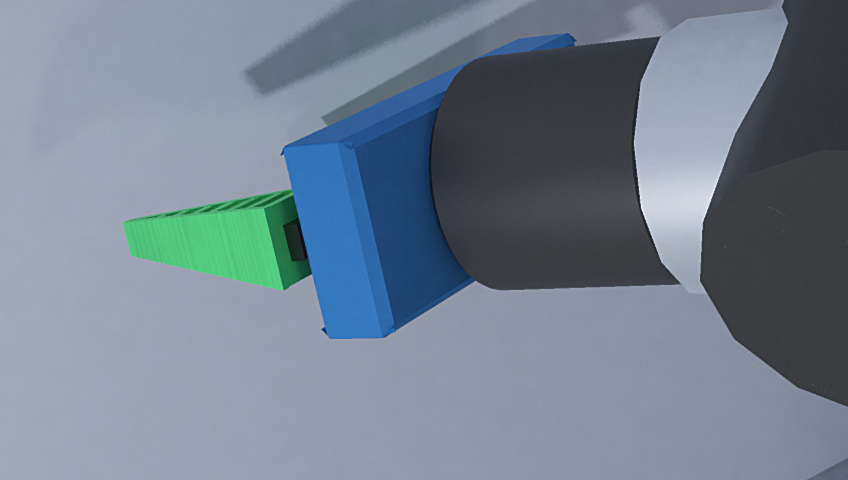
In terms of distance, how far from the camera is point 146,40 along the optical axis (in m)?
0.673

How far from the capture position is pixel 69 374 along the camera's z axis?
0.744m

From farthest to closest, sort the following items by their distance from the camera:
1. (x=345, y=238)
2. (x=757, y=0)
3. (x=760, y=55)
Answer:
(x=757, y=0) → (x=345, y=238) → (x=760, y=55)

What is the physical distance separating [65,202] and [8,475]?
12.4cm

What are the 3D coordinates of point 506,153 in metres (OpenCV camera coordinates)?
(0.023, -0.024, 0.565)

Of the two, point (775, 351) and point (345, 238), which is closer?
point (775, 351)

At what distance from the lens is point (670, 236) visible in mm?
540

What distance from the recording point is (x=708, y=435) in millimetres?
898

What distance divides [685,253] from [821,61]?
0.071 metres

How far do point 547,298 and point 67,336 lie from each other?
19.6 cm

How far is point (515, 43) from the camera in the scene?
659mm

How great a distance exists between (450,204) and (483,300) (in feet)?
0.737

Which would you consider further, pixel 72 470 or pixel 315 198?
pixel 72 470

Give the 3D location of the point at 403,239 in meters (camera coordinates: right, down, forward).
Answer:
(-0.006, 0.000, 0.573)

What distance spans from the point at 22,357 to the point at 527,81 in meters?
0.253

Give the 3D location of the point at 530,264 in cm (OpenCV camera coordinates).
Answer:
(3.0, 0.7, 57.7)

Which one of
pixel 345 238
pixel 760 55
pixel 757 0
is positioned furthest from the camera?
pixel 757 0

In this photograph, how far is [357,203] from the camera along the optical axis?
1.833 feet

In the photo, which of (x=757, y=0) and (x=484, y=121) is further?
(x=757, y=0)

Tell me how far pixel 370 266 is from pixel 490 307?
0.802ft

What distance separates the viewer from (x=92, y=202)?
2.308 ft

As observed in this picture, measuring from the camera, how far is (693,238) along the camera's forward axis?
536 mm

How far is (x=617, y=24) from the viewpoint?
0.743 meters
